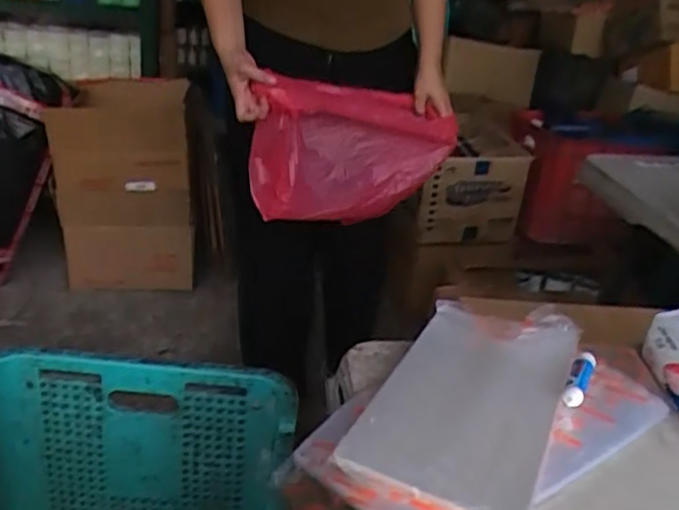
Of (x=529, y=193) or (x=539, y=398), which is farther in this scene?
(x=529, y=193)

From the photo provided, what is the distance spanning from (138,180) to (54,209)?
0.292m

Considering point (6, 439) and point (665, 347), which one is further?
point (6, 439)

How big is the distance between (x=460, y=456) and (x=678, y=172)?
896mm

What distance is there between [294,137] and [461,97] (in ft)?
3.307

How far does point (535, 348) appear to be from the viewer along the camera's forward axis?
2.034 feet

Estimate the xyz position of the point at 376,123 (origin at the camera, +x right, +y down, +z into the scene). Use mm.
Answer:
(65, -231, 1248)

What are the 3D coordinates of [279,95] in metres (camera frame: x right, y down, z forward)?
(-0.097, -0.258, 1.147)

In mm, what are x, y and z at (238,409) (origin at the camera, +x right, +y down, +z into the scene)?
(-120, 183, 839)

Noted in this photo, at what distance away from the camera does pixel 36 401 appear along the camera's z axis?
0.843m

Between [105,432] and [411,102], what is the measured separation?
0.794 metres

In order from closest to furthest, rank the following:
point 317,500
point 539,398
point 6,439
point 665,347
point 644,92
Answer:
point 317,500
point 539,398
point 665,347
point 6,439
point 644,92

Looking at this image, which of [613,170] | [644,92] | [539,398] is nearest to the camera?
[539,398]

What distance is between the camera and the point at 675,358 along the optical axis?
61.2cm

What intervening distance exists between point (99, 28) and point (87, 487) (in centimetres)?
158.3

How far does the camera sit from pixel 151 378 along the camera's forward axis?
82.6cm

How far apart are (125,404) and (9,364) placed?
138mm

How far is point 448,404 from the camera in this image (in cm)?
53.1

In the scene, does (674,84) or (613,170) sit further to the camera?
(674,84)

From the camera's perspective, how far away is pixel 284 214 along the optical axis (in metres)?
1.225

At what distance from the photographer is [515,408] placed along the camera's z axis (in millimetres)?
549

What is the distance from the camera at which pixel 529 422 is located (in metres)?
0.538

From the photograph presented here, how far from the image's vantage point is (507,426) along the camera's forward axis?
528mm
